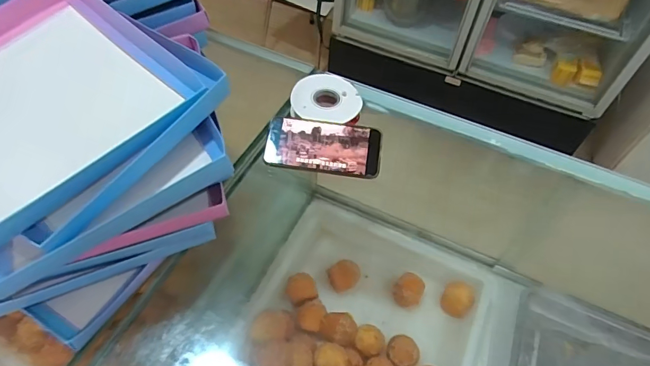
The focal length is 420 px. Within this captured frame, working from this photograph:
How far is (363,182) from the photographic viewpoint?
5.830 feet

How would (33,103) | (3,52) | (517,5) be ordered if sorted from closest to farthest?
(3,52) → (33,103) → (517,5)

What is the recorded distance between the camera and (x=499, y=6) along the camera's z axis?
1.594 metres

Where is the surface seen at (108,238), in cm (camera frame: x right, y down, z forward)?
(-19.9, 5.1, 39.0)

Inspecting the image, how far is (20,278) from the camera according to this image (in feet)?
1.187

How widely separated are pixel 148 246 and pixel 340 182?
138.1 cm

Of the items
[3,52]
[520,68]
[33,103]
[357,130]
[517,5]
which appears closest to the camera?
[3,52]

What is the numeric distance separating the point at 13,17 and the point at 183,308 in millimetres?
487

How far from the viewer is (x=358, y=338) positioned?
29.37 inches

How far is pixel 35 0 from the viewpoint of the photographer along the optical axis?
46.1 centimetres

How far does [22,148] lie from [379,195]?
1.411m

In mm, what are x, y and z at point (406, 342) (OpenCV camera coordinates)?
(146, 284, 755)

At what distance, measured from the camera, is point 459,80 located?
181.7 centimetres

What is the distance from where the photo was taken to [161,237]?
437 millimetres

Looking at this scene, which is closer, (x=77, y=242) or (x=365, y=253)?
(x=77, y=242)

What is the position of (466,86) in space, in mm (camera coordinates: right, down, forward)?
(615, -419, 1846)

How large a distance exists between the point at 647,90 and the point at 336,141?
5.614ft

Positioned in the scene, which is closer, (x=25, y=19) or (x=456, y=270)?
(x=25, y=19)

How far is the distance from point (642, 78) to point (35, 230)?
2100mm

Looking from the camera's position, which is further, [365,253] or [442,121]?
[365,253]

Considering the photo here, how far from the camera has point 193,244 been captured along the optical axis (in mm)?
475

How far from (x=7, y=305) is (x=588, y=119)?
6.095 ft

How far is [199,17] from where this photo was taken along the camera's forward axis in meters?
0.564
